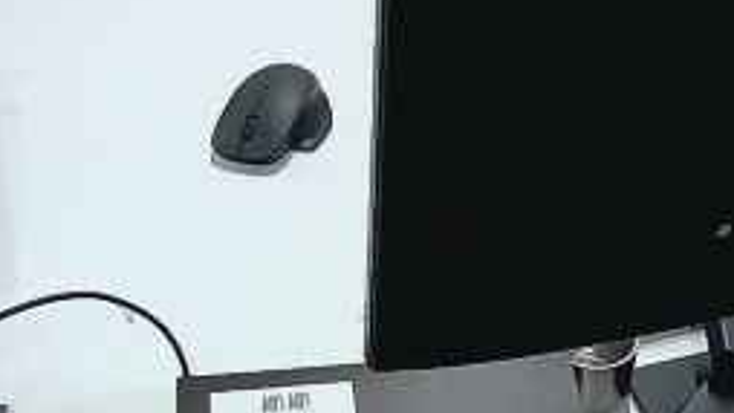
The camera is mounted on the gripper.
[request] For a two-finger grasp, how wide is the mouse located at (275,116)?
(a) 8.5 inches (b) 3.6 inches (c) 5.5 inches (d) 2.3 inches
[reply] b
